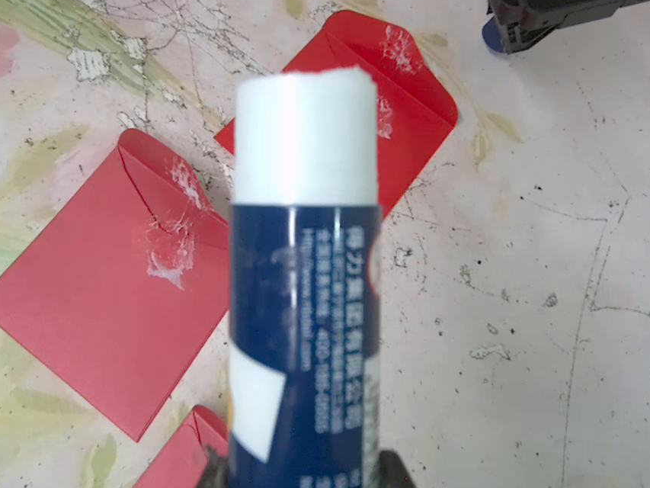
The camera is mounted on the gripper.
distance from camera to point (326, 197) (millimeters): 73
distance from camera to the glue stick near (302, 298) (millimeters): 74
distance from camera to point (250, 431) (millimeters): 78
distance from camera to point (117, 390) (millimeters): 261
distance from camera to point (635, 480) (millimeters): 285
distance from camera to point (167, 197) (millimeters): 291
